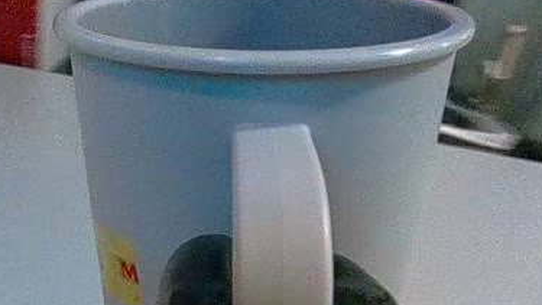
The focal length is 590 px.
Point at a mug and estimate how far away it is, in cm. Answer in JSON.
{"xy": [266, 116], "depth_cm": 9.3}
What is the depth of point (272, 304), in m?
0.070
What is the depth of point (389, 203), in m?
0.113
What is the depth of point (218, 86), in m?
0.091
